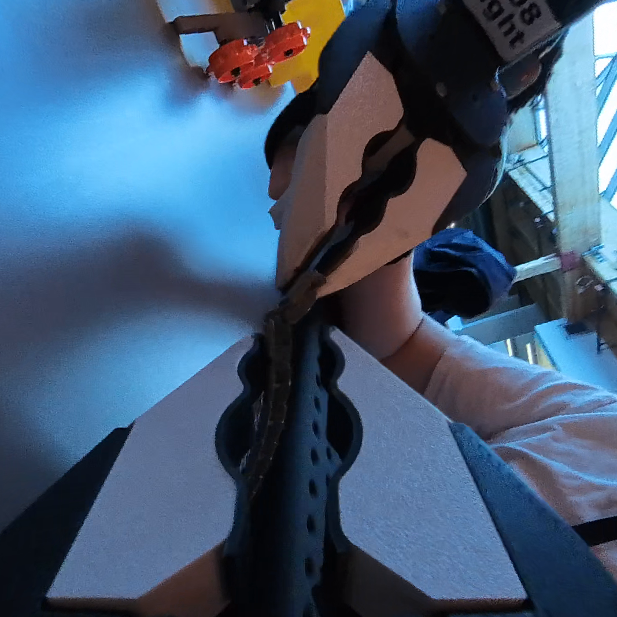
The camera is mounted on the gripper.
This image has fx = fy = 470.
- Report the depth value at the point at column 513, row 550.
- 2.6 in.
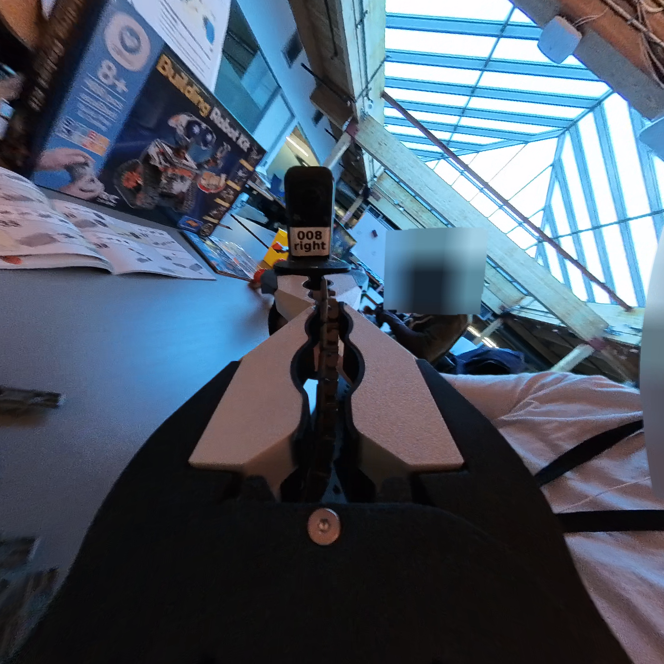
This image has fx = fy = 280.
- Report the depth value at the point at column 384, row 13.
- 172.5 in.
